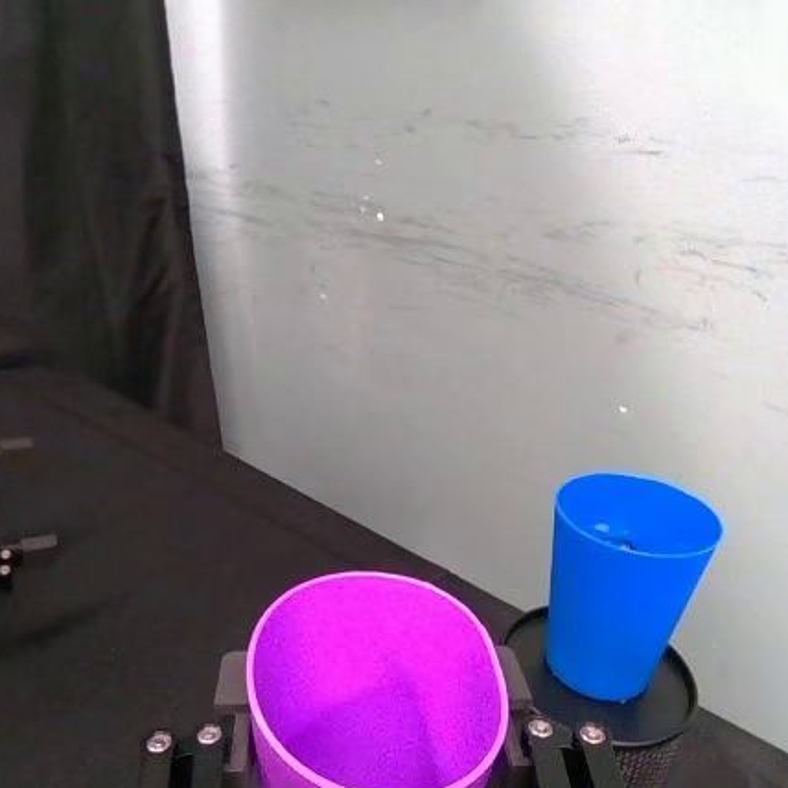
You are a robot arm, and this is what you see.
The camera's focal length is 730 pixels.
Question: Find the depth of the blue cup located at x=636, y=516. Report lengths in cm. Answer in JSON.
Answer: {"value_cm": 31.6}

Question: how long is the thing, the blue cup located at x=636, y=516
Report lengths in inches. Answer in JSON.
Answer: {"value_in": 3.7}

